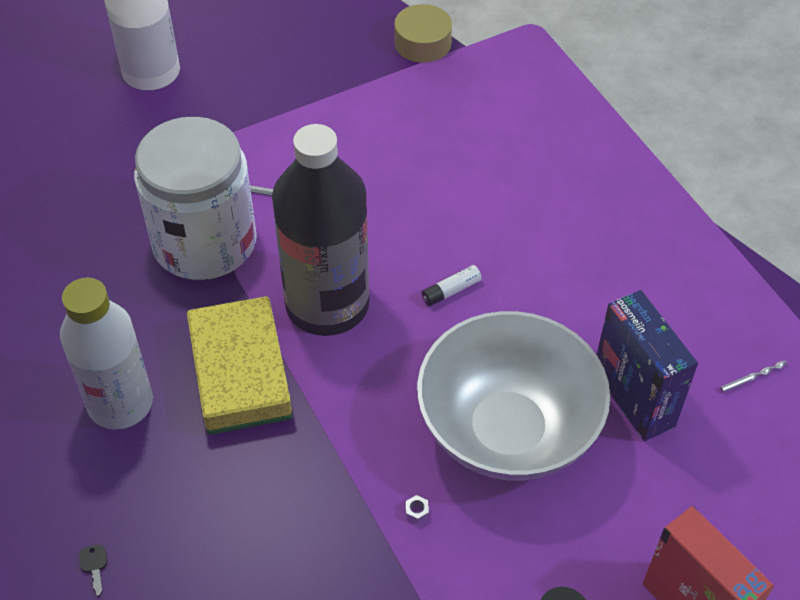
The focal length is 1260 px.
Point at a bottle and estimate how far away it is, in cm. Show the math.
Location: (104, 356)
Edge pixels: (69, 364), (136, 342)
Span in pixels = √((136 − 69)² + (364 − 342)²) = 71 px
Actual span ≈ 4.9 cm
Distance from the camera = focal length × actual span ÷ span in pixels = 1260 × 4.9 ÷ 71 = 87.0 cm
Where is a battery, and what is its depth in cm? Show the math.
Location: (451, 285)
Edge pixels: (423, 299), (479, 271)
Span in pixels = √((479 − 423)² + (299 − 271)²) = 63 px
Actual span ≈ 5.3 cm
Distance from the camera = focal length × actual span ÷ span in pixels = 1260 × 5.3 ÷ 63 = 106.0 cm
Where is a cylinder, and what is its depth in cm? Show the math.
Location: (423, 33)
Edge pixels: (395, 33), (451, 33)
Span in pixels = 451 − 395 = 56 px
Actual span ≈ 5.2 cm
Distance from the camera = focal length × actual span ÷ span in pixels = 1260 × 5.2 ÷ 56 = 117.0 cm
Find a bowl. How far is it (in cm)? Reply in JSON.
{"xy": [513, 395], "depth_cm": 96.9}
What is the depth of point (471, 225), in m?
1.074
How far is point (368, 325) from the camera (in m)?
1.013
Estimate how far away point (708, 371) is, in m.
0.988
